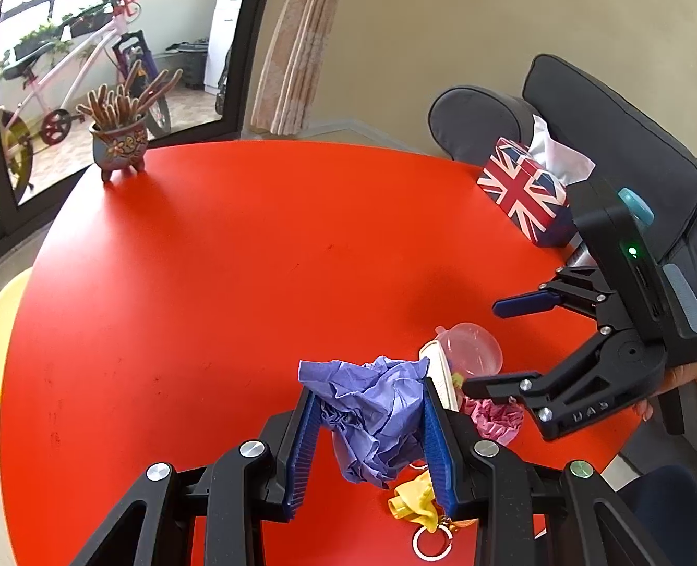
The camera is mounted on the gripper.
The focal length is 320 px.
- What depth would a depth sensor at the camera report for point (x=255, y=360)? Round it.
- About 20cm
- What depth would a depth sensor at the camera report for point (x=595, y=324)? Round it.
- About 33cm
- What depth would a depth sensor at the camera report for the purple paper ball at (x=374, y=416)? Round it.
- About 10cm
- What depth would a depth sensor at the camera report for point (x=319, y=190)? Round it.
- About 36cm
